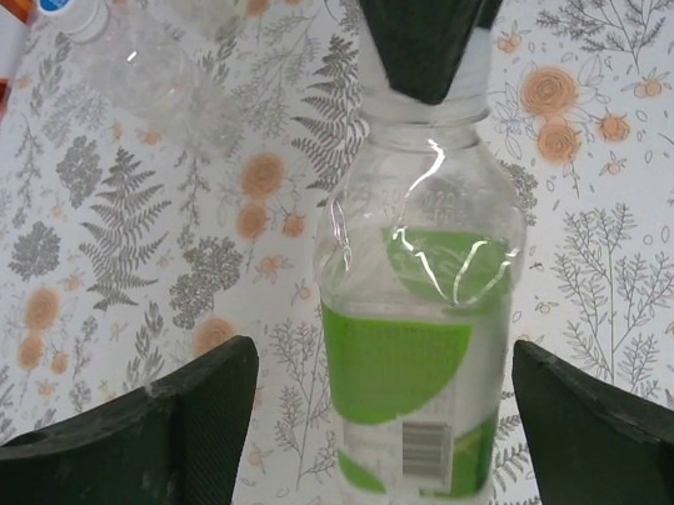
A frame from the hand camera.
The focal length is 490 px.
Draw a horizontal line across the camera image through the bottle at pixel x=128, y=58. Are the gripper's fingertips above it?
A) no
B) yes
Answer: A) no
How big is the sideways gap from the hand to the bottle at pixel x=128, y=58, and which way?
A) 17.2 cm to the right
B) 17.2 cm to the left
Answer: B) 17.2 cm to the left
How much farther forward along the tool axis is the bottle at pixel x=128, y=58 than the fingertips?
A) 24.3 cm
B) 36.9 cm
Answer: A) 24.3 cm
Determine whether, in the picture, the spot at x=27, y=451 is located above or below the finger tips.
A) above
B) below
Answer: B) below
